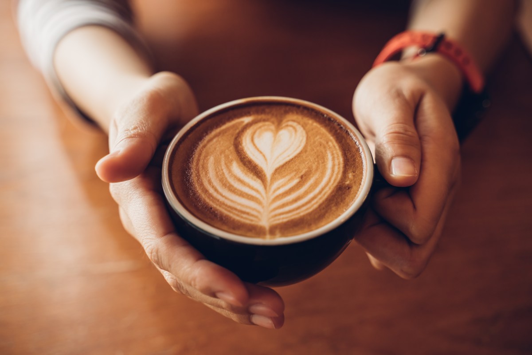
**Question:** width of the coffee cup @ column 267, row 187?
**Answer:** Best guess: 10.0 cm.

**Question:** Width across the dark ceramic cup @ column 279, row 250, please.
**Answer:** roughly 8.2 cm

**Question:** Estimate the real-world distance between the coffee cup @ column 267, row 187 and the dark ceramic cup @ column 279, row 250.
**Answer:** They're about 4.6 cm apart.

